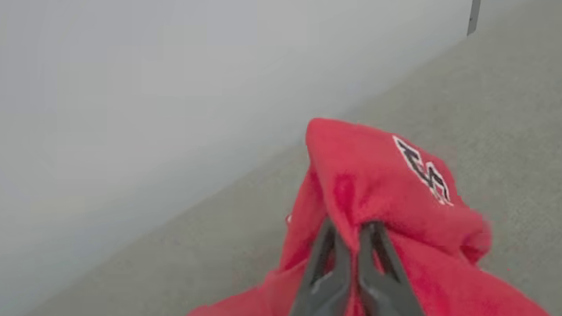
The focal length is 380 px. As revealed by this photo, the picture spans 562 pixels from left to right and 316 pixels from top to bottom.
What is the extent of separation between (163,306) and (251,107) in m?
0.241

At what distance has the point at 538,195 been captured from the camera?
31.5 centimetres

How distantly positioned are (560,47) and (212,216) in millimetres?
469

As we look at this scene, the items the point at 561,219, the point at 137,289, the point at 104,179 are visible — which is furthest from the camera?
the point at 104,179

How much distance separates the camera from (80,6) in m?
0.348

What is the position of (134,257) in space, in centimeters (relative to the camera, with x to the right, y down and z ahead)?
(-13.9, 9.7, 39.9)

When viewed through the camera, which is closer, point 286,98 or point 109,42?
point 109,42

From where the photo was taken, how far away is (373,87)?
1.849 ft

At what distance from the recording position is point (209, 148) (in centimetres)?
49.6

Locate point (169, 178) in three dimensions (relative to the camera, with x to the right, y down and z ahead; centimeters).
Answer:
(-13.2, 2.6, 49.7)

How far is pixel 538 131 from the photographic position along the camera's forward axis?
360mm

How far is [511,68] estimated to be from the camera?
0.434 meters

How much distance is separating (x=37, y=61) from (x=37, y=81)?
0.019 m

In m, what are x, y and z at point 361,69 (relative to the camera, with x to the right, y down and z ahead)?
(0.112, -0.125, 0.533)

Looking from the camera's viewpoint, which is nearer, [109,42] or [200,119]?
[109,42]

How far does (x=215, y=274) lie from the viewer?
360mm

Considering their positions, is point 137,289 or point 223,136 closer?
point 137,289

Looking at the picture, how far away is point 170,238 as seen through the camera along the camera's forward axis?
1.315 feet

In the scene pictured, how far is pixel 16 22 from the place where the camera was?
336 millimetres

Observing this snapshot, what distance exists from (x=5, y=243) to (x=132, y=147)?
0.539ft

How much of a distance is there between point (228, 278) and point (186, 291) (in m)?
0.039

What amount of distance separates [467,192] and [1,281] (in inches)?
20.19

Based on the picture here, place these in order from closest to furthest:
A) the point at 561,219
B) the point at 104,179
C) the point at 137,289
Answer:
1. the point at 561,219
2. the point at 137,289
3. the point at 104,179
